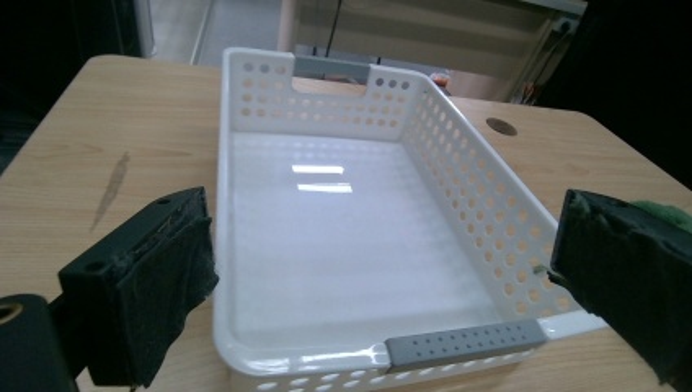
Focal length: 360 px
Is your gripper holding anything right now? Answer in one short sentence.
No, nothing is held between my gripper fingers, which are spread wide apart near the basket's sides.

Please compare the surface at <102, 95> and the surface at <134, 325> and say which is nearer to the camera. Use a full sentence.
Between the surface at <102, 95> and the surface at <134, 325>, the one that comes first in depth is the surface at <134, 325>.

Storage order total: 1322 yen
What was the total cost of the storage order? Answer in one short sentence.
The storage order cost 1322 yen in total.

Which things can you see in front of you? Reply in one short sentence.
I can see a white plastic basket with grey handles, a wooden table, and my two dark gripper fingers.

Work out how far the grey handle strip at pixel <464, 343> is from the camera's viewpoint. Measure in cm. Use a full sentence.
By my estimate, the grey handle strip at pixel <464, 343> is 16.7 cm from the camera.

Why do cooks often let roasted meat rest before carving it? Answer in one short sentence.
Resting helps the meat keep more of its juices when it is cut.

Which lies at a shorter distance from the camera: the surface at <369, 172> or the surface at <392, 249>? Use a full sentence.
Between the surface at <369, 172> and the surface at <392, 249>, the one more in the foreground is the surface at <392, 249>.

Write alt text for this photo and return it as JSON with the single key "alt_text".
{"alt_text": "An empty white plastic basket with holes in its sides on a wooden table, seen between two dark gripper fingers."}

